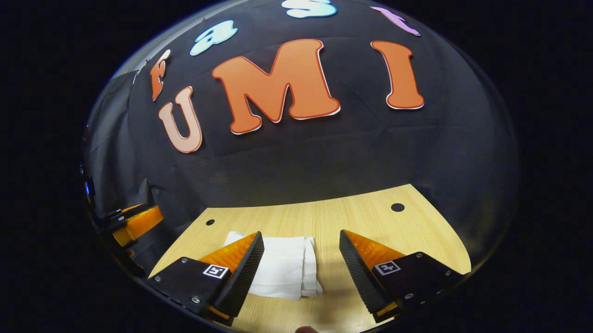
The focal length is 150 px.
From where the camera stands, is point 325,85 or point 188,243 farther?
point 188,243

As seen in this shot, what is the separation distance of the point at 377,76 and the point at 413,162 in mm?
417

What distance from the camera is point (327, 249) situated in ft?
1.236

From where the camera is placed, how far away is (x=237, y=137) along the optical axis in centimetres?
49.5

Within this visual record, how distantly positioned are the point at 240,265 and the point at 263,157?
484 millimetres

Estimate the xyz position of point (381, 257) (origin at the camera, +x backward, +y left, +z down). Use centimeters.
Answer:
(-7.9, -6.3, 7.4)

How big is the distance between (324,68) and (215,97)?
38.6cm

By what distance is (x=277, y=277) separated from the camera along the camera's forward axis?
0.269 m

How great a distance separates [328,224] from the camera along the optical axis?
0.484 meters

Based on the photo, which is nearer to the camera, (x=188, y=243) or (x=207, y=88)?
(x=207, y=88)

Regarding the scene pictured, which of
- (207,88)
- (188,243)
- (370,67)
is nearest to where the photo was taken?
(370,67)

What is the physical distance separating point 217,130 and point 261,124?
18.6 cm

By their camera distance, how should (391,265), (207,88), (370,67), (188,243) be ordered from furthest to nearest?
(188,243) → (207,88) → (370,67) → (391,265)

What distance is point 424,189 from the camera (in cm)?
50.0

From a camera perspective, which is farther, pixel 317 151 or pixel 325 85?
pixel 317 151

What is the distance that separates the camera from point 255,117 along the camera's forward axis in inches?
17.49

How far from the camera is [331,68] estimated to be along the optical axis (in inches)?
13.23

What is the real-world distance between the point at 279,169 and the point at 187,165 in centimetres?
49.1

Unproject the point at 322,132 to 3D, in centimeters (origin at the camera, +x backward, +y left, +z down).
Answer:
(-46.5, -8.1, -13.8)

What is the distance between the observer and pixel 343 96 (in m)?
0.387

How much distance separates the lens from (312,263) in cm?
28.5

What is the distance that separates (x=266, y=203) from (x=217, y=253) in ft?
2.009

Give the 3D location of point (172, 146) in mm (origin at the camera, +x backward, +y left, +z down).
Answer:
(-546, 638, -138)
